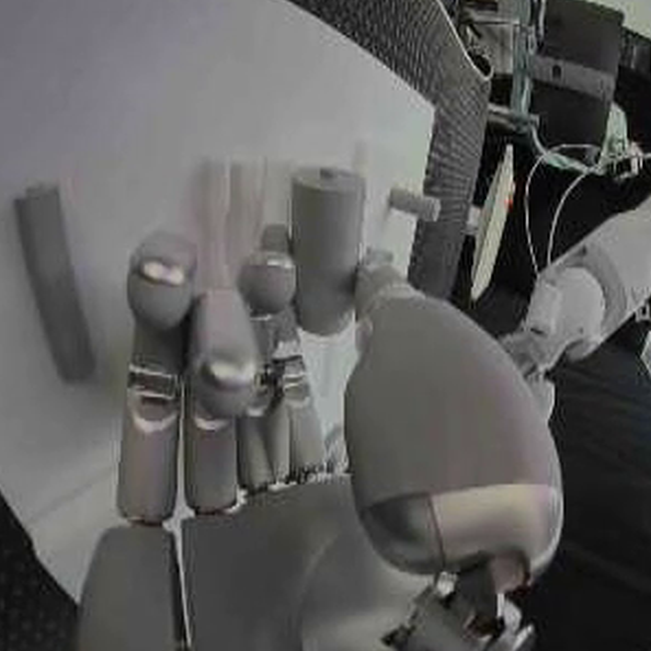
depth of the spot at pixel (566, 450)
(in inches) Somewhere near 47.4 in.
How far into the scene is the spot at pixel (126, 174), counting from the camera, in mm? Around 83 mm.
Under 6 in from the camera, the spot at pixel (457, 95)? nope
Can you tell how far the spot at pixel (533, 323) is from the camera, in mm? That's 310 mm.
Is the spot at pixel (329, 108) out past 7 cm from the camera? yep
